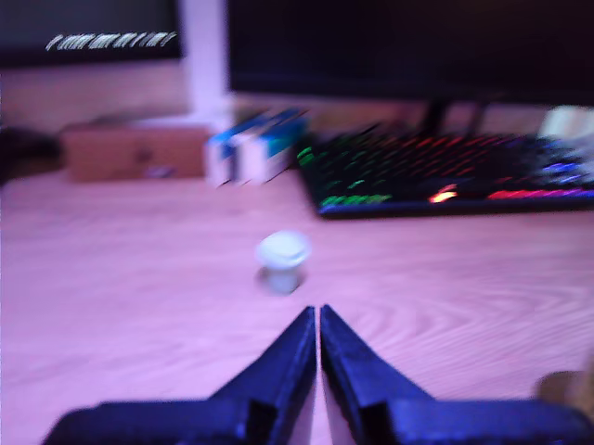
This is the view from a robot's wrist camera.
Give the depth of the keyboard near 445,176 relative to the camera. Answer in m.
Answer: That's 0.44 meters.
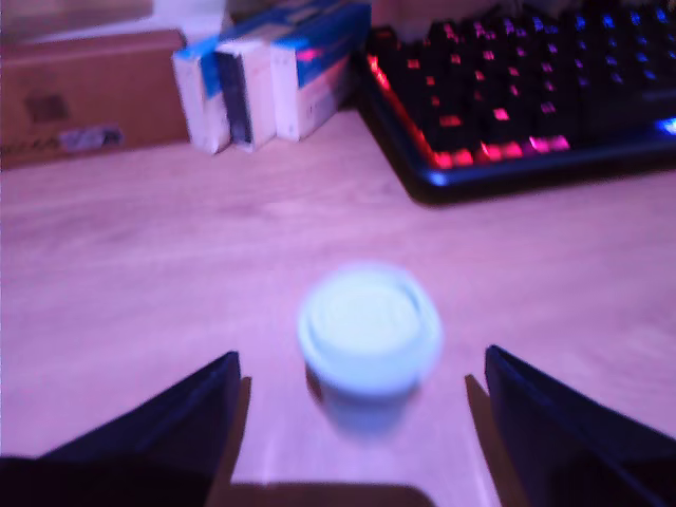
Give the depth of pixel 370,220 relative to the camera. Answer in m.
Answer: That's 0.22 meters.
